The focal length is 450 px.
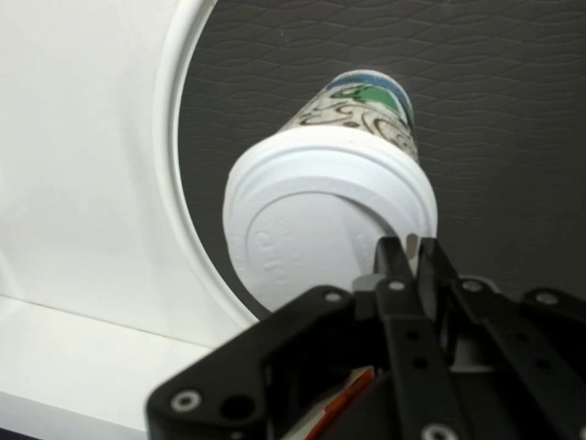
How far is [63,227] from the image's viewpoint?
0.438 m

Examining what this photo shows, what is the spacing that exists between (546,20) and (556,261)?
0.519 ft

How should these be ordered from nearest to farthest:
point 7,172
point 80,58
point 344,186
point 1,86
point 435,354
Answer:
1. point 435,354
2. point 344,186
3. point 80,58
4. point 1,86
5. point 7,172

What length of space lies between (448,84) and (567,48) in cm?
6.1

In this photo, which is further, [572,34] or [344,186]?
[572,34]

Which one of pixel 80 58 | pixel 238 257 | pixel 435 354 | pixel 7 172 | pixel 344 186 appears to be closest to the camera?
pixel 435 354

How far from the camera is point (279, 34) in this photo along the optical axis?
264mm

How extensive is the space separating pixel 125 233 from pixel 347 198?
12.04 inches

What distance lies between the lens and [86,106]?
35.1cm

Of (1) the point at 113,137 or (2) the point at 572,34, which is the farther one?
(1) the point at 113,137

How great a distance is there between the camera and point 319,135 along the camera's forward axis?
0.539 feet

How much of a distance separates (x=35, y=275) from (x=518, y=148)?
48.1 centimetres

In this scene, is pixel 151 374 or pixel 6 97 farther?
pixel 151 374

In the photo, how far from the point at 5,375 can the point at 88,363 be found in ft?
0.267

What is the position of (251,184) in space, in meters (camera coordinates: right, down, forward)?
(-0.015, -0.013, 0.170)

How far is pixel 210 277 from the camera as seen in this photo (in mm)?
378

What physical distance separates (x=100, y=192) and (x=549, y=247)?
14.01 inches

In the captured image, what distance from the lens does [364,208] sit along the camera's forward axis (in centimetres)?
16.3

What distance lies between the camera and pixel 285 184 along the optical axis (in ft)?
0.539

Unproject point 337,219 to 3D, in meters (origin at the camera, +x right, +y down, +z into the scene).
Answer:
(0.017, 0.000, 0.167)

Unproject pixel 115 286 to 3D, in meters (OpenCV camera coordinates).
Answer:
(-0.178, 0.067, 0.467)

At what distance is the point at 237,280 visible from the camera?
1.243ft

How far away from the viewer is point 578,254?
0.287m
